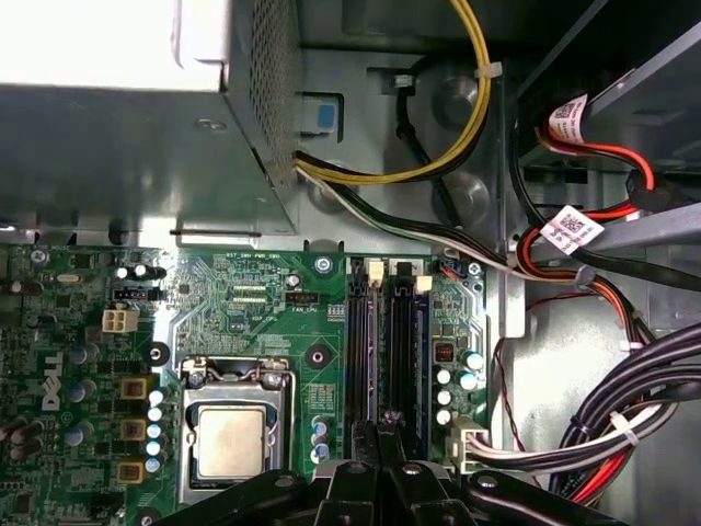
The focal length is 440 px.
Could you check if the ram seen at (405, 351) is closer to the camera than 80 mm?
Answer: no
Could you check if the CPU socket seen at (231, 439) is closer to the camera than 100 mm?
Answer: no
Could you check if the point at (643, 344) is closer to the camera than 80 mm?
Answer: no
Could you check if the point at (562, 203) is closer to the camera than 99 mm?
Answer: no
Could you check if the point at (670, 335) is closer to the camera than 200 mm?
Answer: yes
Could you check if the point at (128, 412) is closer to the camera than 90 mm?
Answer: no
